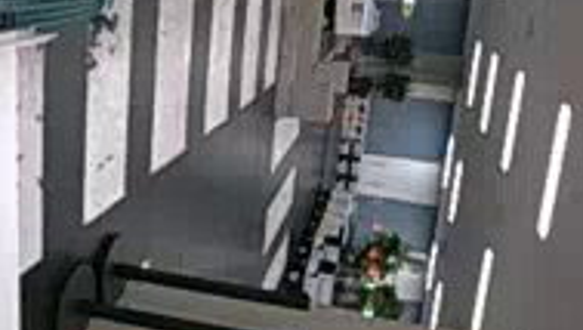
the camera and the point at (118, 106) less than 410 cm apart?
Answer: yes
The point at (192, 152) — depth?
Answer: Along the camera's viewing axis, the point at (192, 152) is 405 cm out.
Estimate how far the point at (334, 177) lies from the point at (7, 75) in the physical scene.
Answer: As the crow flies, the point at (7, 75) to the point at (334, 177) is 1407 cm.
Find which of the point at (13, 217) and the point at (569, 186) lies farther from the camera.
Answer: From the camera's viewpoint, the farther of the point at (13, 217) and the point at (569, 186) is the point at (569, 186).
